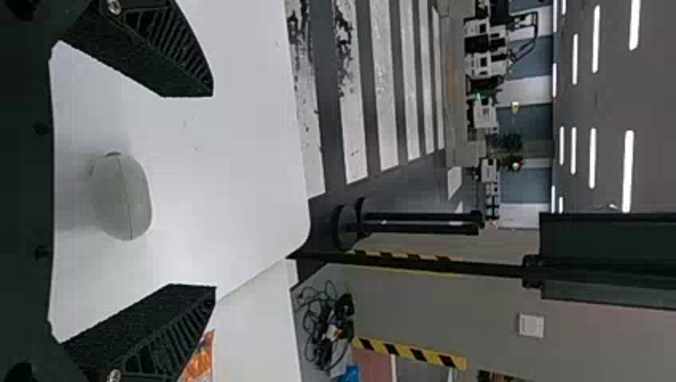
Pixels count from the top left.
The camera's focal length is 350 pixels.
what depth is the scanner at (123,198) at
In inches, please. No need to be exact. 9 inches
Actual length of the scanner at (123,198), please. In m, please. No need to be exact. 0.07 metres
